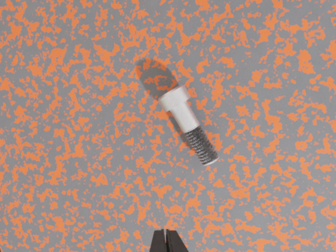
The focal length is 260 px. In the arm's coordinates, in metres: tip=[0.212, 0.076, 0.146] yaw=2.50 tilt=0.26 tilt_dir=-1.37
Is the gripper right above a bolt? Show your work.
Bolt: at (188, 123)
Going straight down, the gripper lands at: (178, 153)
Error right in the picture ≈ 0.008 m
Error up in the picture ≈ 0.030 m
Picture right, in the arm's axes = (cos(yaw), sin(yaw)) = (cos(2.50), sin(2.50)) = (-0.801, 0.598)
Picture up, in the arm's axes = (-sin(yaw), cos(yaw)) = (-0.598, -0.801)
Move = error right * picture right + error up * picture up = 0.008 * (-0.801, 0.598) + 0.030 * (-0.598, -0.801) = (-0.024, -0.019) m
Target = tip + move = (0.212, 0.076) + (-0.024, -0.019) = (0.188, 0.057) m
Length of the move = sqrt((-0.024)^2 + (-0.019)^2) = 0.031 m
Lined up (within 0.02 m)? 0.031 >= 0.02, so no
